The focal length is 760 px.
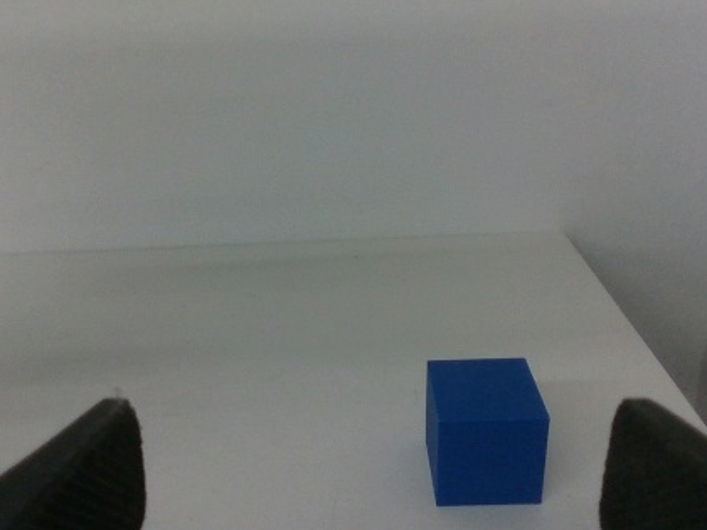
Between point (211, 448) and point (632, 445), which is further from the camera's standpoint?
point (211, 448)

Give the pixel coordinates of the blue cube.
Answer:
[485, 431]

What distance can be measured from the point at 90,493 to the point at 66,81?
21.88 inches

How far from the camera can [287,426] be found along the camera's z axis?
425mm

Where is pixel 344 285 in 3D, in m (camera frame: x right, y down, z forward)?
(-0.007, 0.016, 0.585)

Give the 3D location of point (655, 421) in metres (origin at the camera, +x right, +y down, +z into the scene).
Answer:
(0.042, 0.022, 0.108)

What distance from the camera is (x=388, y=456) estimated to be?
402 millimetres

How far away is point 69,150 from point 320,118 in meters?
0.206

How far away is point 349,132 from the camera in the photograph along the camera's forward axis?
0.618 m

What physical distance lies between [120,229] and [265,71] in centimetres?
18.6

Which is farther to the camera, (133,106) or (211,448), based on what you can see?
(133,106)

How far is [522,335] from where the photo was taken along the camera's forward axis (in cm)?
51.4

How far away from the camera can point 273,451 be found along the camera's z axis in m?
0.405

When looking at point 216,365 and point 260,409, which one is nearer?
point 260,409

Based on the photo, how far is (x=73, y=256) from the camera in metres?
0.645

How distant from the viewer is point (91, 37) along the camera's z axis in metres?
0.574

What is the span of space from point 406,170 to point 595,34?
17.8cm

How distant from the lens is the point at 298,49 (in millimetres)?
586
